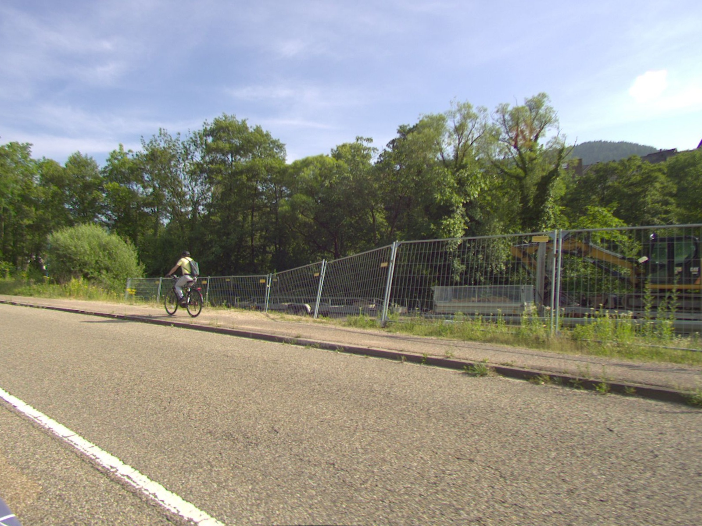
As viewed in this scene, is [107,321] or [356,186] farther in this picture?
[356,186]

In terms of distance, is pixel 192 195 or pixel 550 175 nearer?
pixel 550 175

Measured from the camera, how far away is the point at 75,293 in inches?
766

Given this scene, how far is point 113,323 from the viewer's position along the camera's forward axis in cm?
1143

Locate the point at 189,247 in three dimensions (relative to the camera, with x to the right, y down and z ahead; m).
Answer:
(-11.40, -1.03, 30.12)

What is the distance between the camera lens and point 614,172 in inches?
2275

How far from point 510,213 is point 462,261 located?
6.87 m

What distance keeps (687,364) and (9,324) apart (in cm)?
1471

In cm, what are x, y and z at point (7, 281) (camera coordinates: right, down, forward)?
(-2183, 116, 2624)

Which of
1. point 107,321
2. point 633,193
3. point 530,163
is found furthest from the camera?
point 633,193

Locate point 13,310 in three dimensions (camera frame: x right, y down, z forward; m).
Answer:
(-12.58, 1.71, 15.41)

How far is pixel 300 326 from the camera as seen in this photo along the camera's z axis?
31.5ft

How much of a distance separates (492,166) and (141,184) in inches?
1213

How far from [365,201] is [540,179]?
9732mm

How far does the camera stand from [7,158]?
38.3 m

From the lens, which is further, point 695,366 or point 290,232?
point 290,232

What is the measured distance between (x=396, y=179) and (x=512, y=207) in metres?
7.62

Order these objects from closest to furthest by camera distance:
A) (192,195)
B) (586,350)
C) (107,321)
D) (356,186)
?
(586,350), (107,321), (356,186), (192,195)

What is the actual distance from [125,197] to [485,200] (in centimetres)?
2931

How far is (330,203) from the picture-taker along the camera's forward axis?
1100 inches

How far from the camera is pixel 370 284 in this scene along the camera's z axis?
2659 centimetres

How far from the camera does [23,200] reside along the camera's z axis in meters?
37.7

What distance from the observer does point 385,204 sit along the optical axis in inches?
1186
